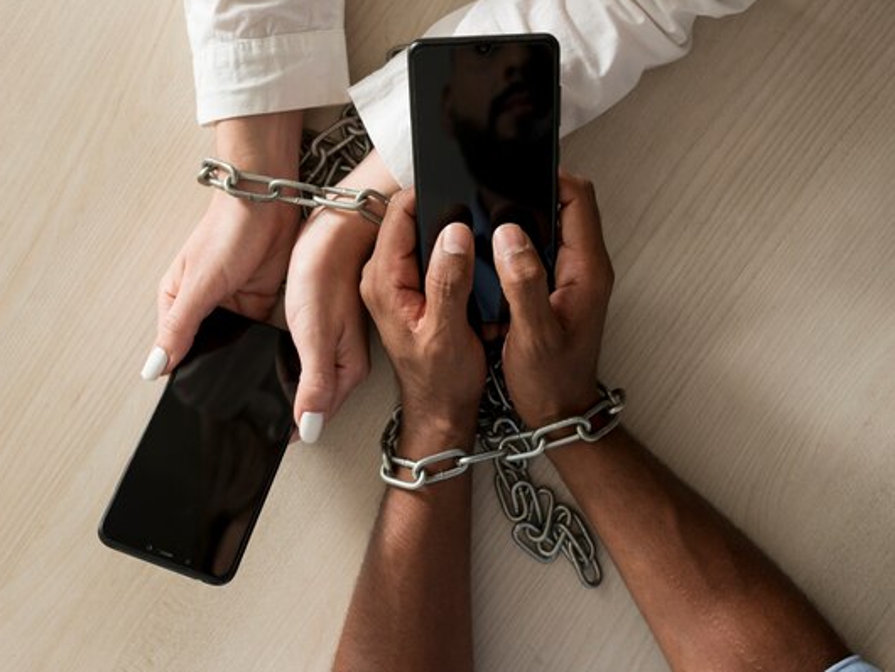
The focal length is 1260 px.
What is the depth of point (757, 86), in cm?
77.2
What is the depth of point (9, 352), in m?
0.789
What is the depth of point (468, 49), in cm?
66.7
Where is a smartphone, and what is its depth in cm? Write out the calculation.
Position in the image: (485, 146)
Edge pixels: (485, 37), (488, 321)
Apparent size = sqrt((488 - 485)**2 + (321 - 37)**2) = 284 px
Real size ~ 15.5 cm
Distance from the camera = focal length * real size / apparent size = 1260 * 15.5 / 284 = 68.8 cm
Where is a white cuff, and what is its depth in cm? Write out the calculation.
Position in the image: (271, 75)
Edge pixels: (196, 86), (347, 61)
Apparent size = sqrt((347 - 196)**2 + (86 - 61)**2) = 153 px
Real size ~ 9.0 cm
Distance from the camera = focal length * real size / apparent size = 1260 * 9.0 / 153 = 74.1 cm
